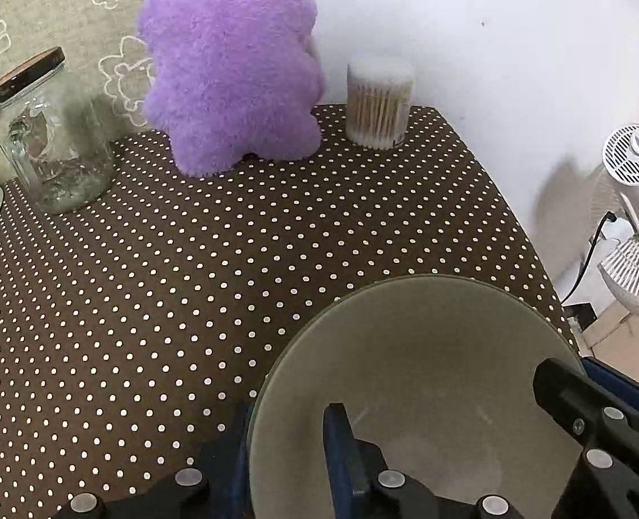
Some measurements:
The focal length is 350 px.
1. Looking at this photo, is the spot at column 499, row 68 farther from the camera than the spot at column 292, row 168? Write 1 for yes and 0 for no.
1
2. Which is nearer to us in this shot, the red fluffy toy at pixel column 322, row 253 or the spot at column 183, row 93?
red fluffy toy not visible
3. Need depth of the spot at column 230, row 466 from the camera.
~7.4 cm
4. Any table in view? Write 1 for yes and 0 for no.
1
